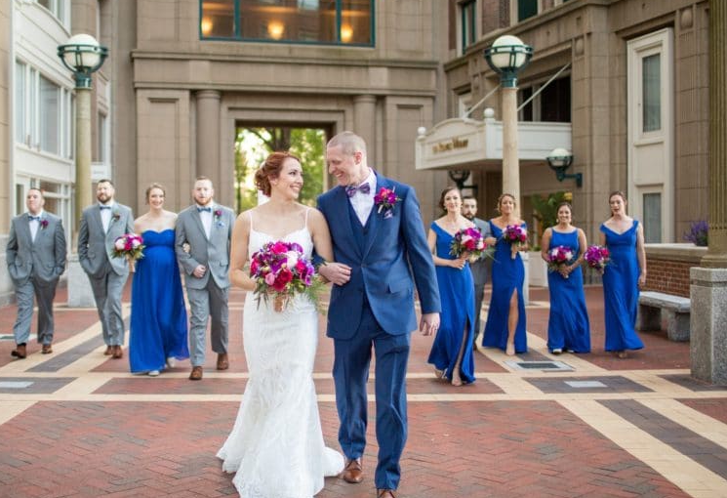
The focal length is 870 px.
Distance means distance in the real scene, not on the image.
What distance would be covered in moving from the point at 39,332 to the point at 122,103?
19.6 metres

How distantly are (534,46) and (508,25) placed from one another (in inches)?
114

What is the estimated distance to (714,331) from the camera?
902 centimetres

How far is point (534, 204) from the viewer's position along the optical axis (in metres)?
23.9

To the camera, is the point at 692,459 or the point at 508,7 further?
the point at 508,7

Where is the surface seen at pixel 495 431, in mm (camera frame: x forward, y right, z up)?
(7096, 1065, -1476)

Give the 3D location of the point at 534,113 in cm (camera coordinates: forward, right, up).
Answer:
(2818, 547, 434)

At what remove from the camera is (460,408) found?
26.3ft

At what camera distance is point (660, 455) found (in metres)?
6.31

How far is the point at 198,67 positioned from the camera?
29.7m

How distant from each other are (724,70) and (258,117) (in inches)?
921

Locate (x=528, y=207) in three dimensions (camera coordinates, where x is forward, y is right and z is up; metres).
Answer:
(28.31, 5.31, 1.34)

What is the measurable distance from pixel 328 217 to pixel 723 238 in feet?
18.0

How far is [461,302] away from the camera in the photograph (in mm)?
9341

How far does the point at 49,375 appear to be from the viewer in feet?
31.4

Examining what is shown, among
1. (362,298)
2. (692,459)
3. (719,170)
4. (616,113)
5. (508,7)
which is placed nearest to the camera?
(362,298)

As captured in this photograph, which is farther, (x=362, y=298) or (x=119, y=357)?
(x=119, y=357)

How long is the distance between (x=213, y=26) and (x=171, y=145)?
175 inches

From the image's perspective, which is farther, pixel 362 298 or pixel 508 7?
pixel 508 7

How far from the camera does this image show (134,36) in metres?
29.8

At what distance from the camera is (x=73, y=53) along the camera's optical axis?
17000 mm

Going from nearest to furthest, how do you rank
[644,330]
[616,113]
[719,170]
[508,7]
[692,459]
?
[692,459]
[719,170]
[644,330]
[616,113]
[508,7]

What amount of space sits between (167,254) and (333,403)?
2.88 metres
